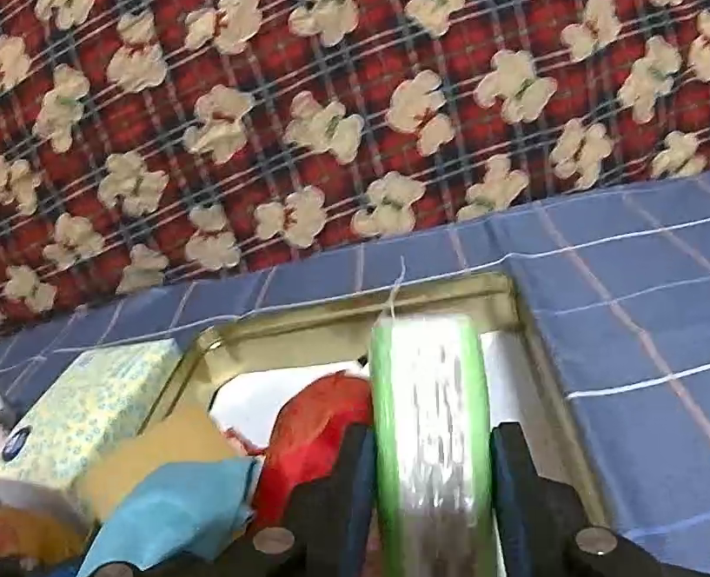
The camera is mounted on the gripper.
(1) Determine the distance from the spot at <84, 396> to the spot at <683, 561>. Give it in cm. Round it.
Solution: 31cm
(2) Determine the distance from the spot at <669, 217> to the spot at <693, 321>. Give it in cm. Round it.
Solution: 17cm
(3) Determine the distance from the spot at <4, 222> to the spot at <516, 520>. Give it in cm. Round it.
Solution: 60cm
